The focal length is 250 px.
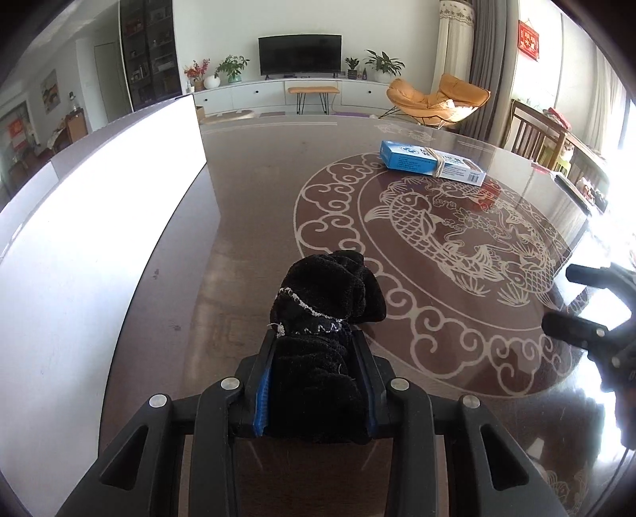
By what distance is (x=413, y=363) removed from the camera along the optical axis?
11.5 cm

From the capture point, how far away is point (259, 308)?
142 mm

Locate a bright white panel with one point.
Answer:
[88, 223]

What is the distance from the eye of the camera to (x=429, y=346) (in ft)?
0.39

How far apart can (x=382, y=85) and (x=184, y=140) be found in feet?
9.19

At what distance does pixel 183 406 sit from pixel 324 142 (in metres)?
0.33

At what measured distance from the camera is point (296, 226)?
0.19 meters

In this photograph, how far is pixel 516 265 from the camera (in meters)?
0.15

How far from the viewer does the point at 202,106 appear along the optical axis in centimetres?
209.2

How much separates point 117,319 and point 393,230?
208 millimetres

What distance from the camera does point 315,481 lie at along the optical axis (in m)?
0.08

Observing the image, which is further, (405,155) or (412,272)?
(405,155)

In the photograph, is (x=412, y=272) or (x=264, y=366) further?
(x=412, y=272)

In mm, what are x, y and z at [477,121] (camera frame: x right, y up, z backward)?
(1849, 1713, -1797)

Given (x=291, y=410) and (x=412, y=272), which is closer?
(x=291, y=410)

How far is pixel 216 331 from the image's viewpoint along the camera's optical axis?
13.2cm

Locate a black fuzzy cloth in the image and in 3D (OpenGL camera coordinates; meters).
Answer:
(326,302), at (0.007, -0.010, -0.096)

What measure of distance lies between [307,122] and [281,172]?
0.673 ft

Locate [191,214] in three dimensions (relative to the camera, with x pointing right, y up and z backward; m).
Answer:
(-0.111, 0.058, -0.204)
